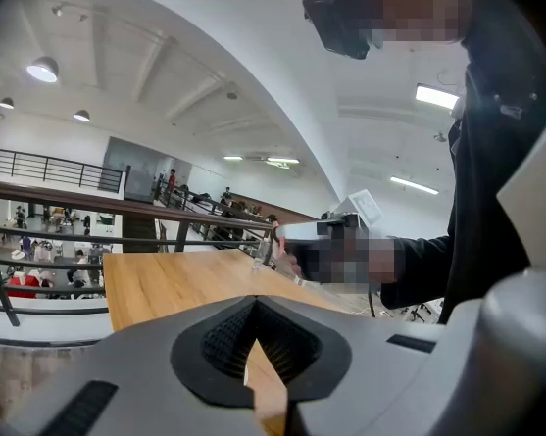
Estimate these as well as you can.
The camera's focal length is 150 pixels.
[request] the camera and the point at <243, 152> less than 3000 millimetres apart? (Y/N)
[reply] N
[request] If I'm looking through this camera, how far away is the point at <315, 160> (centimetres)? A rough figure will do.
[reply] 191 centimetres
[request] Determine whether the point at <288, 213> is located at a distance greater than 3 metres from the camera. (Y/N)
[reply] Y
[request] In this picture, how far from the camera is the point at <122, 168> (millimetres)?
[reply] 3333 millimetres
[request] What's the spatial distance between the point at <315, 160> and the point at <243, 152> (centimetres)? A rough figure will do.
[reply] 396 centimetres
